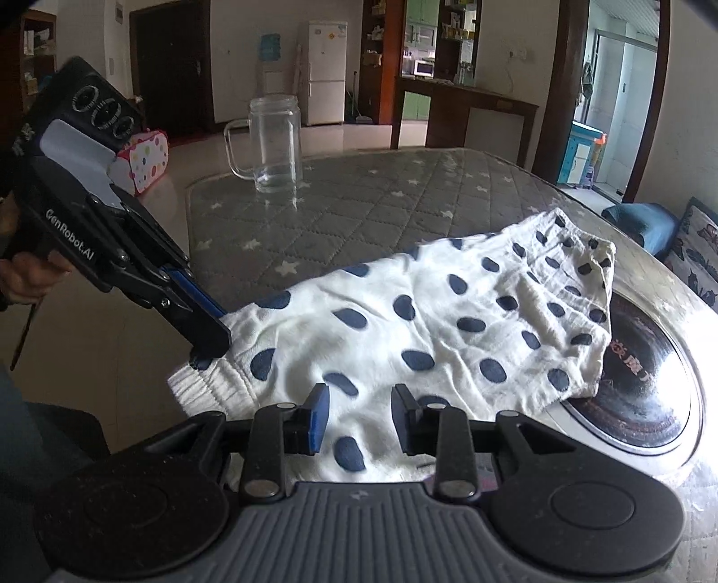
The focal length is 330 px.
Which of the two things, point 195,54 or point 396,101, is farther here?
point 195,54

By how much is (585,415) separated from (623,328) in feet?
0.514

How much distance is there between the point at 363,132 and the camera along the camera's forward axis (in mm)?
3712

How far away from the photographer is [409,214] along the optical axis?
1.431 feet

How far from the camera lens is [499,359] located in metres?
0.235

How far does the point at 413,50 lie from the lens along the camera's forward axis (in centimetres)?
362.2

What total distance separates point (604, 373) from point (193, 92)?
478.2 centimetres

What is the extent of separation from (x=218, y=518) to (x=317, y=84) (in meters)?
4.401

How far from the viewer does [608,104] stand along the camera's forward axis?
253.9 cm

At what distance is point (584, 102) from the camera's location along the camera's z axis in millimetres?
2543

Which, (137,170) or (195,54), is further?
(195,54)

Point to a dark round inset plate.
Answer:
(646,376)

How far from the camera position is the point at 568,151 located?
233.5 centimetres

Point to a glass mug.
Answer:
[271, 144]

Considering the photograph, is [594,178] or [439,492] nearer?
[439,492]

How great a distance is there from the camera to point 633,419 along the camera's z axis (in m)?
0.210

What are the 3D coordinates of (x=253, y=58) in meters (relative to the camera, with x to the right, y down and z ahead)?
(-1.371, -3.258, 3.198)

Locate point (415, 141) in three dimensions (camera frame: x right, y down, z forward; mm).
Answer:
(611, -1895, 3309)

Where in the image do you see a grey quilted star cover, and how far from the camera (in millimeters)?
[359,215], 424 millimeters

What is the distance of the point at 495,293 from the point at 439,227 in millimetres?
145
